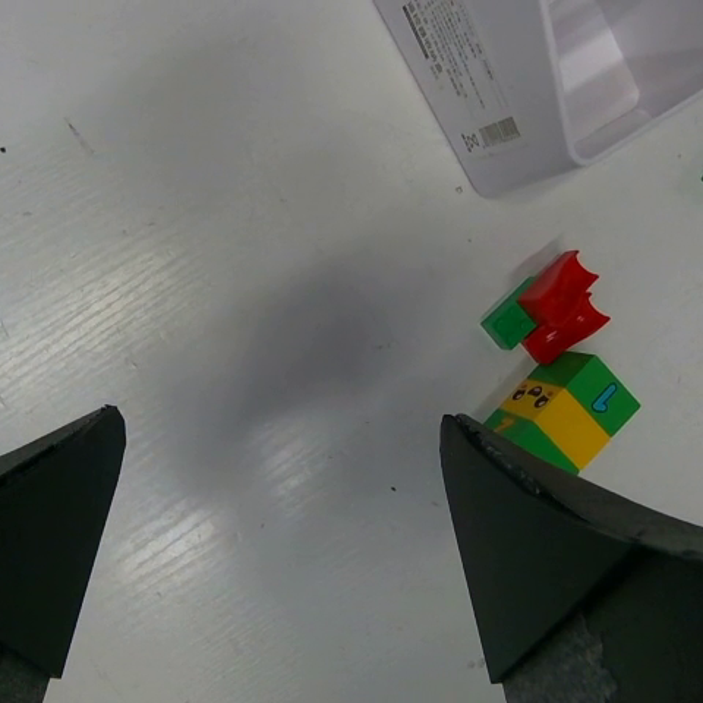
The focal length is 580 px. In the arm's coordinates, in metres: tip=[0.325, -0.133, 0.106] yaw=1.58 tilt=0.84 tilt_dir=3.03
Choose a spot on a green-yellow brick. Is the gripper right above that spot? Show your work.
Green-yellow brick: at (567, 412)
Going straight down, the gripper lands at: (261, 384)
Offset right in the picture ≈ 0.125 m
Offset up in the picture ≈ -0.009 m
Picture right, in the arm's axes = (cos(yaw), sin(yaw)) = (cos(1.58), sin(1.58)) = (-0.009, 1.000)
Picture up, in the arm's axes = (-sin(yaw), cos(yaw)) = (-1.000, -0.009)
Move = offset right * picture right + offset up * picture up = 0.125 * (-0.009, 1.000) + (-0.009) * (-1.000, -0.009) = (0.008, 0.125) m
New position = tip + move = (0.325, -0.133) + (0.008, 0.125) = (0.333, -0.008) m
Distance to move = sqrt(0.008^2 + 0.125^2) = 0.125 m
Lined up (within 0.02 m)? 0.125 >= 0.02, so no
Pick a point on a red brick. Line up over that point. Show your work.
Red brick: at (563, 302)
Going straight down, the gripper lands at: (261, 384)
Offset right in the picture ≈ 0.126 m
Offset up in the picture ≈ 0.037 m
Picture right, in the arm's axes = (cos(yaw), sin(yaw)) = (cos(1.58), sin(1.58)) = (-0.009, 1.000)
Picture up, in the arm's axes = (-sin(yaw), cos(yaw)) = (-1.000, -0.009)
Move = offset right * picture right + offset up * picture up = 0.126 * (-0.009, 1.000) + 0.037 * (-1.000, -0.009) = (-0.038, 0.126) m
New position = tip + move = (0.325, -0.133) + (-0.038, 0.126) = (0.287, -0.007) m
Distance to move = sqrt((-0.038)^2 + 0.126^2) = 0.132 m
Lined up already (within 0.02 m)? 0.132 >= 0.02, so no
